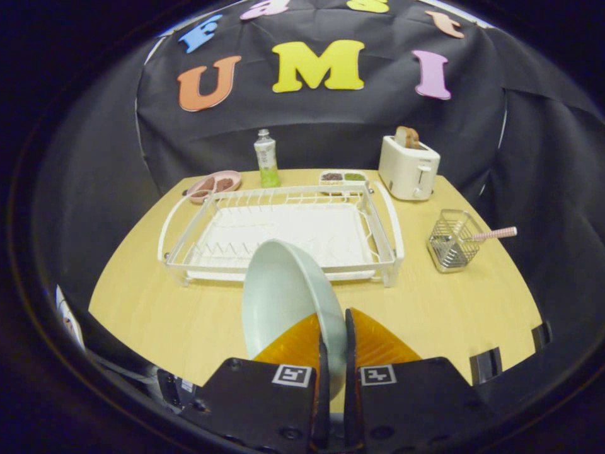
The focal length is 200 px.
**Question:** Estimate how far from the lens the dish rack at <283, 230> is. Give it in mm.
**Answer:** 469 millimetres.

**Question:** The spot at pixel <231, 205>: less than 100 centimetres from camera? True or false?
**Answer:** True.

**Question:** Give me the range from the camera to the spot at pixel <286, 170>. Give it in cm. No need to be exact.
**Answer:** 81 centimetres.

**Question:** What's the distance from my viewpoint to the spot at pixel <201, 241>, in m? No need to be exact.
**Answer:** 0.46 metres.

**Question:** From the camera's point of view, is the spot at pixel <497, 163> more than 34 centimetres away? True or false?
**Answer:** True.

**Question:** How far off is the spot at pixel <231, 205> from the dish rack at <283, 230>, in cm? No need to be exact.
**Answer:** 22 centimetres.

